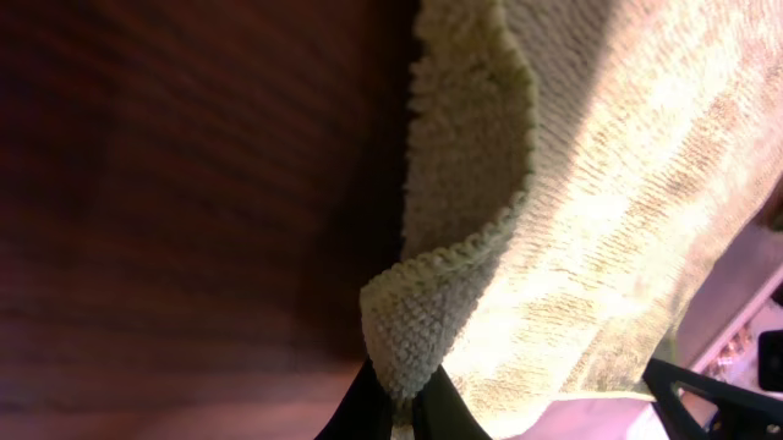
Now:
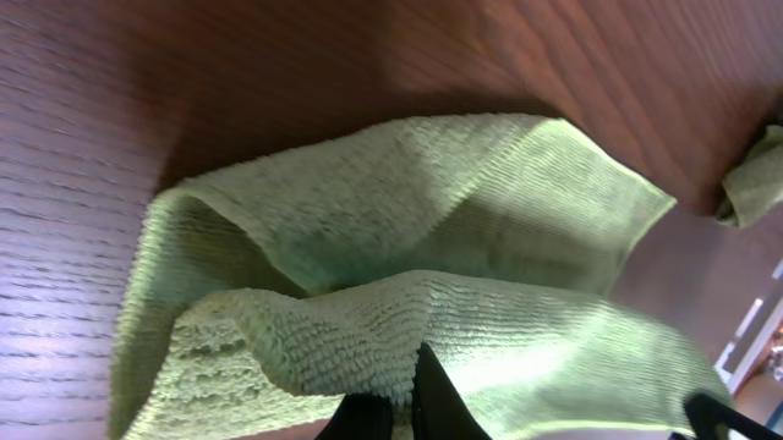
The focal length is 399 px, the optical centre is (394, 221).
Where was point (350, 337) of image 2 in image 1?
moved
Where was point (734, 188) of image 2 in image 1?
out of view
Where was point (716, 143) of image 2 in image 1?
out of view
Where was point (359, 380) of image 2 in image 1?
on the gripper
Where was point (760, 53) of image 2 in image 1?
out of view
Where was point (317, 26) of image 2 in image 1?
out of view
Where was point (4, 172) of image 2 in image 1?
out of view
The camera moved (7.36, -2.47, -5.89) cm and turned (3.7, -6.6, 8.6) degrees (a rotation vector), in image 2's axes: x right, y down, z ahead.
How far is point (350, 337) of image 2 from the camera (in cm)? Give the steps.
Same point in image 1: it moved, so can't triangulate
Estimated depth ≈ 8.1 cm
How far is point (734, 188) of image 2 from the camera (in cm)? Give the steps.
Same point in image 1: out of view, so can't triangulate
Estimated depth ≈ 35.2 cm
